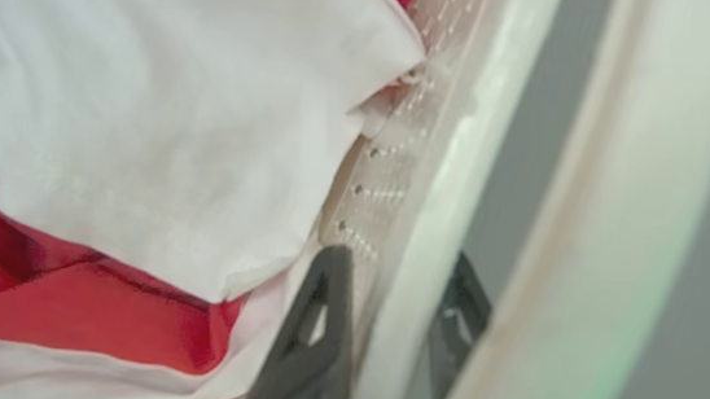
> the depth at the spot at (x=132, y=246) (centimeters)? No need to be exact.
about 19 centimeters
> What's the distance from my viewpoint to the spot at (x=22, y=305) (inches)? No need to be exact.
about 7 inches
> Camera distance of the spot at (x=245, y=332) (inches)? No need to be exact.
about 8 inches
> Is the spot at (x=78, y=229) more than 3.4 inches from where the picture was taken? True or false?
true
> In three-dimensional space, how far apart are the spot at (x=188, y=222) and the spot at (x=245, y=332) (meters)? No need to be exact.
about 0.04 meters
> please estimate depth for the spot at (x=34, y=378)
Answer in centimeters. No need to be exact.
about 19 centimeters
